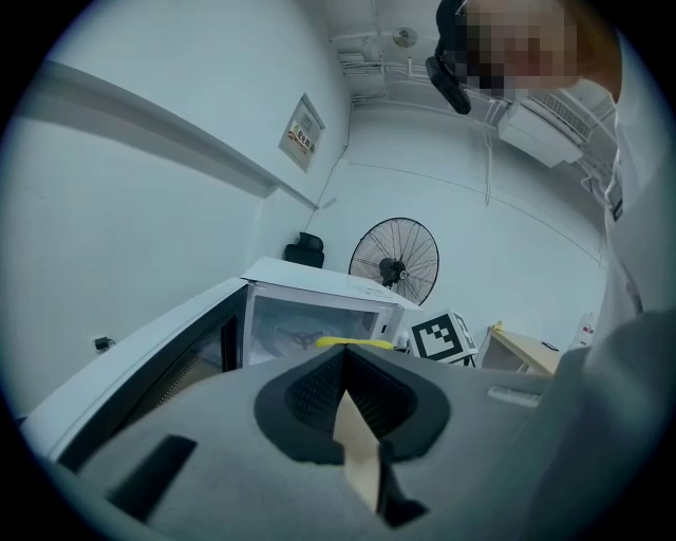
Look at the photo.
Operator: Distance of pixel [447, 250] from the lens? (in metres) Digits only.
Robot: 1.432
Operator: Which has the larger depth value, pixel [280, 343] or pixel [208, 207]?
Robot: pixel [208, 207]
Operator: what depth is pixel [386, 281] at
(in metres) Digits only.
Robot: 1.186
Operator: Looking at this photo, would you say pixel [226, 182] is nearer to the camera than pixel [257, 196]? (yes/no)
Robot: Yes.
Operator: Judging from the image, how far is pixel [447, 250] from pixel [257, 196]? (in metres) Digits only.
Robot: 1.787
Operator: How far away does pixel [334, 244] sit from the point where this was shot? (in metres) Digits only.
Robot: 1.746
